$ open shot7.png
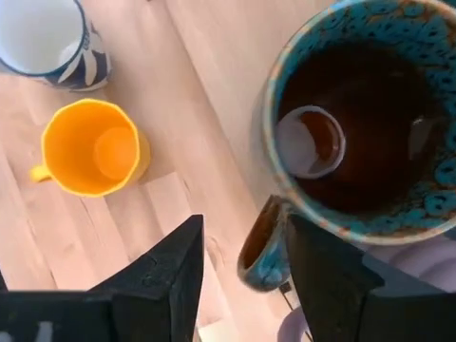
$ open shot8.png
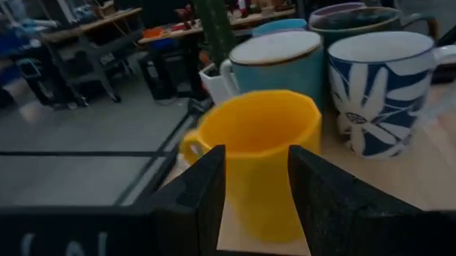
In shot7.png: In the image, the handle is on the left.
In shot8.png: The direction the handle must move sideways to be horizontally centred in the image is left.
